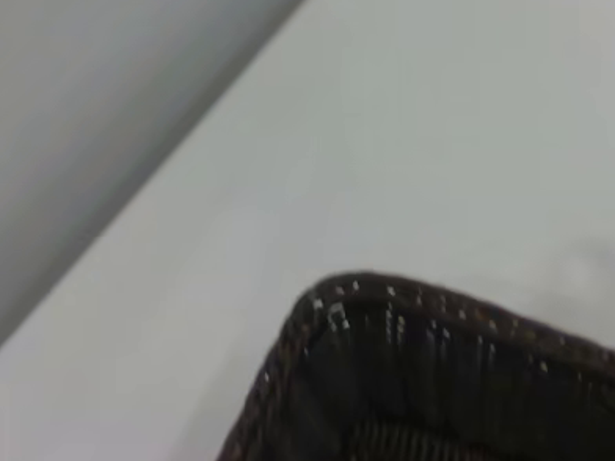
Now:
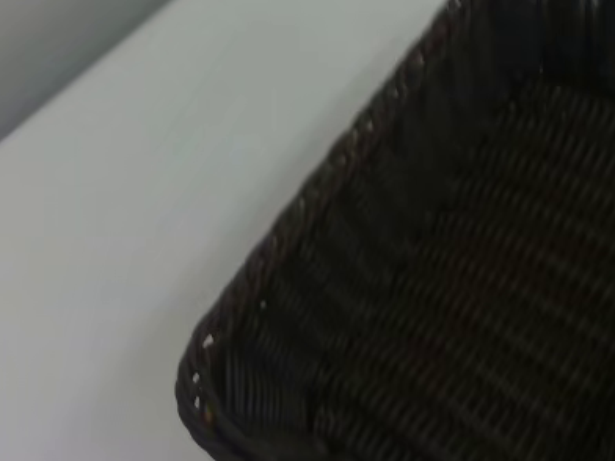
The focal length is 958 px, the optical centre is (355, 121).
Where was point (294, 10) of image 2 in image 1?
[106, 379]
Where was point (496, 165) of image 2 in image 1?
out of view
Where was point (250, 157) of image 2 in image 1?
out of view
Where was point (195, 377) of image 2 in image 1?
out of view
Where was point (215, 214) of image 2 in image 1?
out of view
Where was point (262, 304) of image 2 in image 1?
out of view
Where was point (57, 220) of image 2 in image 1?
out of view
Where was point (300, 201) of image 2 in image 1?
out of view
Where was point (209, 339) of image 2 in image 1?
out of view
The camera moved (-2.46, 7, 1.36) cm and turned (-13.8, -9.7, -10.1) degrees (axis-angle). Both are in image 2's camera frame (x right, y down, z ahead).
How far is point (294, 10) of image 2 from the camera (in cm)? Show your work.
In image 1: (106, 379)
Lens distortion: small
Corrected for the turn = (106, 379) rotated by (13.8, 9.7, 10.1) degrees = (259, 108)
Shift in y = 108 - 10 = 98 px
Pixels from centre = 108 - 121 = -13 px
Depth = (focal length × move down - pixels from centre × move ahead) / shift = (958 × 7 - (-13) × 1.36) / 98 = (6706 - (-17.68)) / 98 = 6723.68 / 98 = 68.6 cm
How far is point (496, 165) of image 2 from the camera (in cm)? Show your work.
In image 1: out of view, so can't triangulate
Depth ≈ 54.1 cm
